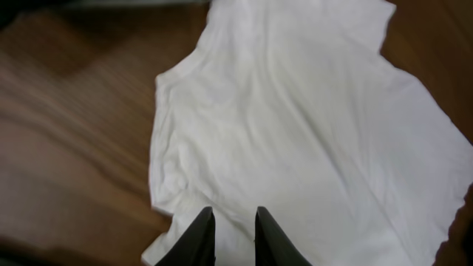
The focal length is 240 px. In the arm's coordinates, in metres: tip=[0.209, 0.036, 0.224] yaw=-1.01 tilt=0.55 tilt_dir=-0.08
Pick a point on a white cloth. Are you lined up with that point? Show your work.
White cloth: pixel (303, 131)
Spot straight below the gripper: (174, 154)
Error right in the image ≈ 0.204 m
Error up in the image ≈ 0.031 m
Image right, in the arm's axes = (cos(yaw), sin(yaw)) = (cos(-1.01), sin(-1.01)) = (0.532, -0.847)
Image up, in the arm's axes = (-sin(yaw), cos(yaw)) = (0.847, 0.532)
Move = error right × image right + error up × image up = 0.204 × (0.532, -0.847) + 0.031 × (0.847, 0.532) = (0.135, -0.156) m
Target = tip + move = (0.209, 0.036) + (0.135, -0.156) = (0.344, -0.120) m
Distance to move = √(0.135² + (-0.156)²) = 0.206 m
Lined up (within 0.02 m)? 0.206 ≥ 0.02, so no
